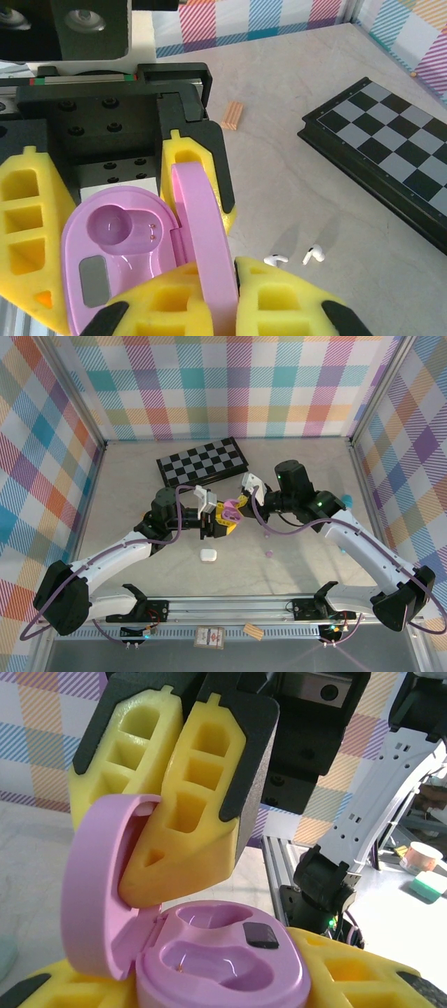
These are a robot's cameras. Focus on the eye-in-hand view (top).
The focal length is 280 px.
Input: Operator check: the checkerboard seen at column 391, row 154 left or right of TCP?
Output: Right.
